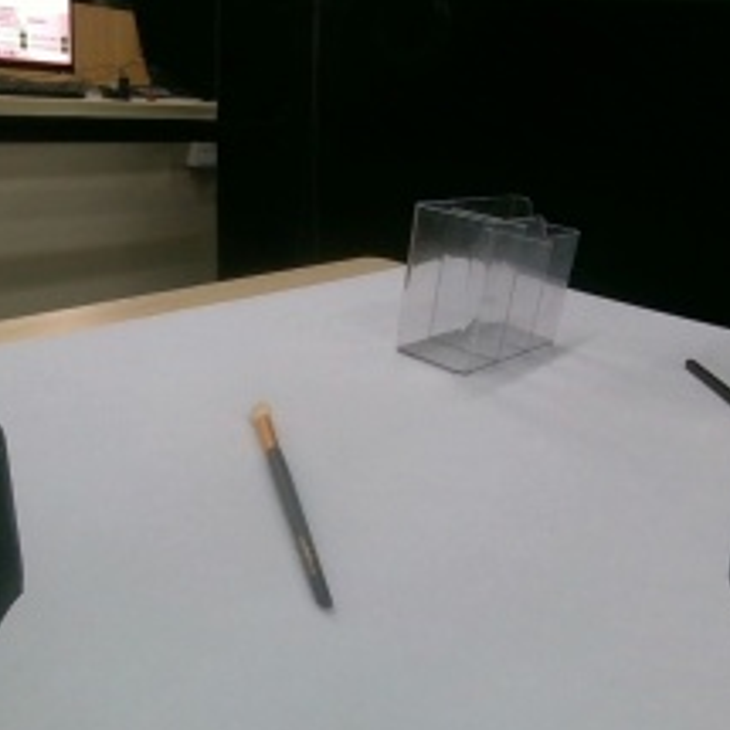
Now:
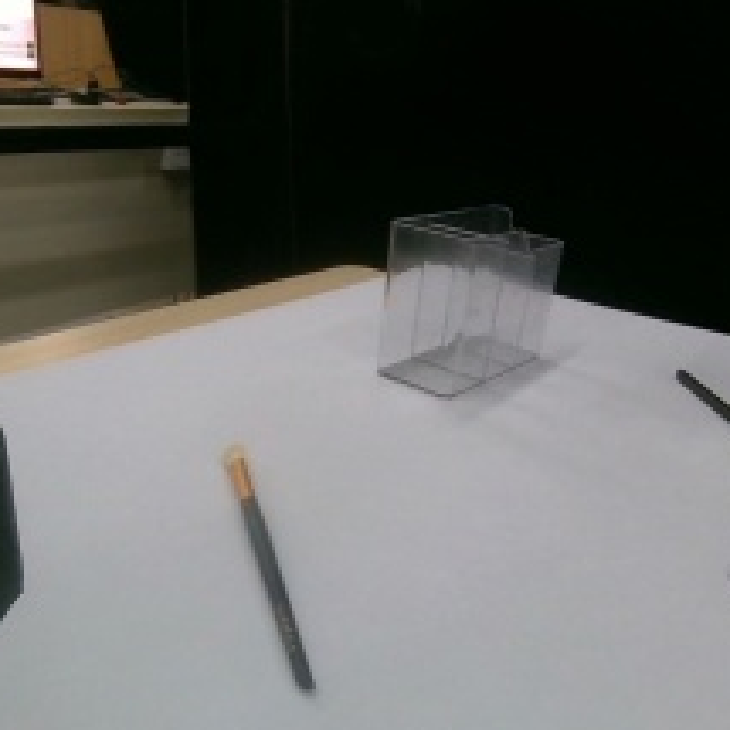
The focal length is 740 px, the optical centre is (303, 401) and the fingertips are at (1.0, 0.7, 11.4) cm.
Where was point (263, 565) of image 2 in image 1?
[286, 505]
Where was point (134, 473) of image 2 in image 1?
[162, 425]
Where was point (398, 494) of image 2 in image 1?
[414, 454]
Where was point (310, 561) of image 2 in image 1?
[330, 506]
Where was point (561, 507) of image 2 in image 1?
[569, 474]
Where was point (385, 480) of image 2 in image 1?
[401, 442]
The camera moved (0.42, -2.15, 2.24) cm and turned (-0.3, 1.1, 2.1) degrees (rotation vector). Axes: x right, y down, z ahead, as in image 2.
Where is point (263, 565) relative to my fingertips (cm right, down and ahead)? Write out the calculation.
In image 1: (286, 505)
Lens distortion: small
With the camera's turn undone = (286, 505) rotated by (0.3, -1.1, -2.1) degrees = (276, 502)
Disparity in y = 502 − 565 = -63 px
Pixels from centre = 502 − 401 = 101 px
Depth = (focal length × move down − pixels from centre × move ahead) / disparity = (740 × (-2.15) − 101 × 2.24) / (-63) = (-1591 − 226.24) / (-63) = -1817.24 / (-63) = 28.8 cm
Right of the camera = (x − centre x) × depth / focal length = (263 − 303) × 28.8 / 740 = -1.6 cm
Down from the camera = (y − centre y) × depth / focal length = (565 − 401) × 28.8 / 740 = 6.4 cm
From the fingertips = (right, down, depth) − fingertips = (-1.6, 6.4, 28.8) − (1.0, 0.7, 11.4) = (-2.6, 5.7, 17.4) cm
Would the fingertips close on that exact spot? no
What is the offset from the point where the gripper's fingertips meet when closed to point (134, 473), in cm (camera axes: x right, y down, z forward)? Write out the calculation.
In image 1: (162, 425)
Lens distortion: small
With the camera's turn undone = (162, 425) rotated by (0.3, -1.1, -2.1) degrees = (148, 427)
Disparity in y = 427 − 473 = -46 px
Pixels from centre = 427 − 401 = 26 px
Depth = (focal length × move down − pixels from centre × move ahead) / disparity = (740 × (-2.15) − 26 × 2.24) / (-46) = (-1591 − 58.24) / (-46) = -1649.24 / (-46) = 35.9 cm
Right of the camera = (x − centre x) × depth / focal length = (134 − 303) × 35.9 / 740 = -8.2 cm
Down from the camera = (y − centre y) × depth / focal length = (473 − 401) × 35.9 / 740 = 3.5 cm
From the fingertips = (right, down, depth) − fingertips = (-8.2, 3.5, 35.9) − (1.0, 0.7, 11.4) = (-9.2, 2.8, 24.5) cm
Would the fingertips close on that exact spot? no
